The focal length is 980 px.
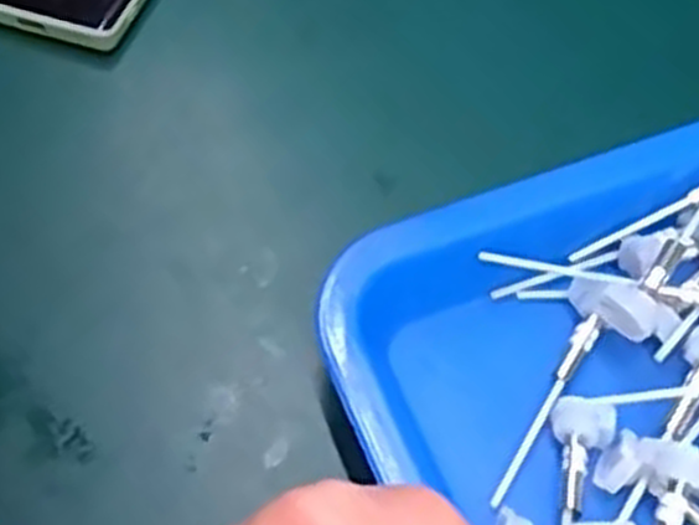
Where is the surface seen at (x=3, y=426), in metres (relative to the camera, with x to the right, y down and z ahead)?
(-0.114, 0.053, 0.320)

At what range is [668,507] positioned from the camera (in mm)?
295

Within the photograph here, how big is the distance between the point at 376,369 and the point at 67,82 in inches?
6.92

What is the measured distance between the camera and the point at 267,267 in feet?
1.169

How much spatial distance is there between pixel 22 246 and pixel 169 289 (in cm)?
5.9

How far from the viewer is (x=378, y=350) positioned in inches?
12.92

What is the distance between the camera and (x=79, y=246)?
1.181 ft

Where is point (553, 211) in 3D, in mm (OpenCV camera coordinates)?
(68, -18, 342)

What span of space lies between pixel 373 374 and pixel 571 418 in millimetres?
62

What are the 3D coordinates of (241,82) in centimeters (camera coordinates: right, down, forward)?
(-4.5, -7.3, 39.1)

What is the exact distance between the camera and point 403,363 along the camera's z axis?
13.10 inches

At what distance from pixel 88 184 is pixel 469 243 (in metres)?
0.149

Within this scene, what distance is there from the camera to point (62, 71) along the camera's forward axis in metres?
0.391

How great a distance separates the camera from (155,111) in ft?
1.277

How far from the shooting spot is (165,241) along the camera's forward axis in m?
0.362

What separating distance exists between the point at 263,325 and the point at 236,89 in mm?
104

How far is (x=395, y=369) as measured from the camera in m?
0.331
